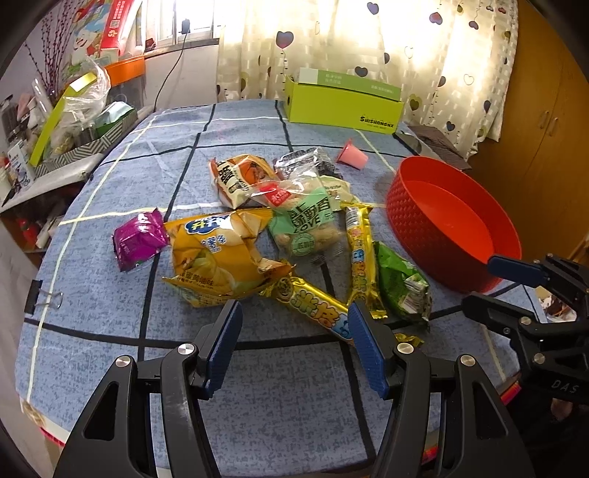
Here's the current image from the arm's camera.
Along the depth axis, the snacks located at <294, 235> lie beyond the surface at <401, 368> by 131 millimetres.
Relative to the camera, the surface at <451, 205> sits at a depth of 298 millimetres.
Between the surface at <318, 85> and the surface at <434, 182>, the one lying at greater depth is the surface at <318, 85>.
